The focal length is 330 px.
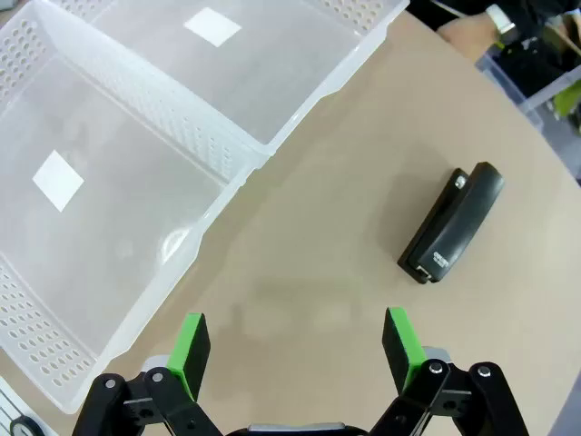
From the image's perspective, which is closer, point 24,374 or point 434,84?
point 24,374

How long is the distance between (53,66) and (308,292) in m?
0.340

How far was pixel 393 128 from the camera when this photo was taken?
0.297 meters

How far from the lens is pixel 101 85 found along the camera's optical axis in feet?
0.834

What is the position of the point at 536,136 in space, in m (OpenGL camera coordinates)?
(0.319, 0.113, -0.334)

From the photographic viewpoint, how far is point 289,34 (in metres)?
0.294

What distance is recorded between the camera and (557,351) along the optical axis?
0.301 m

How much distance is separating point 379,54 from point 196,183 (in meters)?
0.229

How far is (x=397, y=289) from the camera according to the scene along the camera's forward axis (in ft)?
0.903

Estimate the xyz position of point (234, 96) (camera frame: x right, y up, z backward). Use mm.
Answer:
(-50, 113, -276)

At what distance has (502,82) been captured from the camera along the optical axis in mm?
1385

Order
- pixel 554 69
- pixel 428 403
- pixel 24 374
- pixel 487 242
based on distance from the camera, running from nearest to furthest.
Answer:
pixel 428 403, pixel 24 374, pixel 487 242, pixel 554 69

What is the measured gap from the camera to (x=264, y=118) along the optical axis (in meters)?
0.276

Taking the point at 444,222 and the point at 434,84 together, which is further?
the point at 434,84

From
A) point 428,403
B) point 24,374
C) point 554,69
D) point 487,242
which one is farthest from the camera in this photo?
point 554,69

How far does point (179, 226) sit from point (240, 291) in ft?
0.231

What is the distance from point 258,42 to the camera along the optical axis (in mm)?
288

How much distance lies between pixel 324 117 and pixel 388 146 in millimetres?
65

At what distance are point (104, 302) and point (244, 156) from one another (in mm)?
163

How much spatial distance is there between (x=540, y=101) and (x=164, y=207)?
185.0cm

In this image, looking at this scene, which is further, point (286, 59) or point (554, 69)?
point (554, 69)

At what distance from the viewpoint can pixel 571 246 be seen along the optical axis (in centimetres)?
32.4

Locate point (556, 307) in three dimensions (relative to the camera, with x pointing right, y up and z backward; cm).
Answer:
(33.1, -10.4, -30.7)
